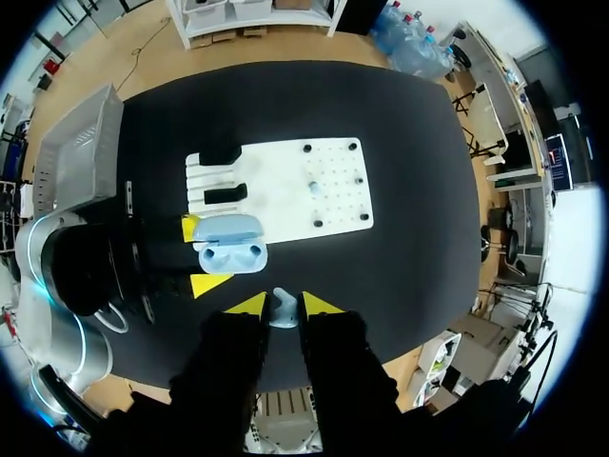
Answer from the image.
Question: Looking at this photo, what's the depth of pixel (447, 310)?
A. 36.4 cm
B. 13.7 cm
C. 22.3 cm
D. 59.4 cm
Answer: A. 36.4 cm

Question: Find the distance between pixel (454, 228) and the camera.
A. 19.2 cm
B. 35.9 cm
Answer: B. 35.9 cm

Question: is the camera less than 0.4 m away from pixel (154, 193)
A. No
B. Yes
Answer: B. Yes

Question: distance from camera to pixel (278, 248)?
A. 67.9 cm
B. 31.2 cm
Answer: B. 31.2 cm

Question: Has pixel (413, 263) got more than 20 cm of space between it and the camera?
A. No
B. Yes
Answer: B. Yes

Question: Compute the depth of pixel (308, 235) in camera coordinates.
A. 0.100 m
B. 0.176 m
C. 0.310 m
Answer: C. 0.310 m

